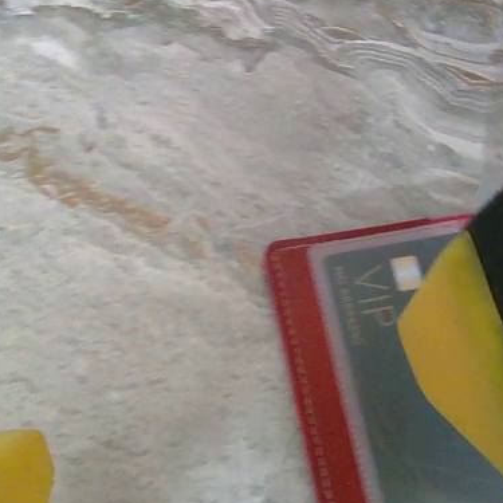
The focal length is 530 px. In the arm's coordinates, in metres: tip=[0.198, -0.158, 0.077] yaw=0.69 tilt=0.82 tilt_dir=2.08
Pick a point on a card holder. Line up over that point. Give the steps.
Card holder: at (323, 385)
Going straight down, the gripper lands at: (268, 460)
Error right in the picture ≈ 0.015 m
Error up in the picture ≈ 0.021 m
Picture right, in the arm's axes = (cos(yaw), sin(yaw)) = (cos(0.69), sin(0.69)) = (0.771, 0.637)
Picture up, in the arm's axes = (-sin(yaw), cos(yaw)) = (-0.637, 0.771)
Move = error right × picture right + error up × picture up = 0.015 × (0.771, 0.637) + 0.021 × (-0.637, 0.771) = (-0.002, 0.026) m
New position = tip + move = (0.198, -0.158) + (-0.002, 0.026) = (0.196, -0.132) m
Length of the move = √((-0.002)² + 0.026²) = 0.026 m
Already lined up (within 0.02 m)? 0.026 ≥ 0.02, so no
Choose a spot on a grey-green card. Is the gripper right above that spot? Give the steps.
Grey-green card: at (384, 370)
Going straight down, the gripper lands at: (268, 460)
Error right in the picture ≈ 0.033 m
Error up in the picture ≈ 0.026 m
Picture right, in the arm's axes = (cos(yaw), sin(yaw)) = (cos(0.69), sin(0.69)) = (0.771, 0.637)
Picture up, in the arm's axes = (-sin(yaw), cos(yaw)) = (-0.637, 0.771)
Move = error right × picture right + error up × picture up = 0.033 × (0.771, 0.637) + 0.026 × (-0.637, 0.771) = (0.009, 0.041) m
New position = tip + move = (0.198, -0.158) + (0.009, 0.041) = (0.207, -0.117) m
Length of the move = √(0.009² + 0.041²) = 0.042 m
Lined up (within 0.02 m)? 0.042 ≥ 0.02, so no
